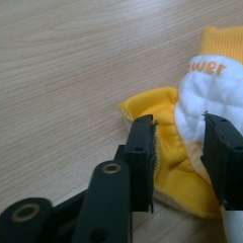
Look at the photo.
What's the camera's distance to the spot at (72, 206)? The spot at (72, 206) has a depth from the camera of 68 mm.
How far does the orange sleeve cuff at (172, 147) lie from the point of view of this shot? Along the camera's viewing axis, the orange sleeve cuff at (172, 147) is 92 mm out.
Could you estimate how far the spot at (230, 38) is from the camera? The range from the camera to the spot at (230, 38) is 96 mm.
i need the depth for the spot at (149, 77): By my estimate, the spot at (149, 77) is 134 mm from the camera.
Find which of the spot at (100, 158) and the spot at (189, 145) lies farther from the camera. Ranking the spot at (100, 158) and the spot at (189, 145) by depth, the farther comes out as the spot at (100, 158).
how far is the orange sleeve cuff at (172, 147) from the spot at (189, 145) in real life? From the spot at (189, 145) to the orange sleeve cuff at (172, 147) it is 7 mm.
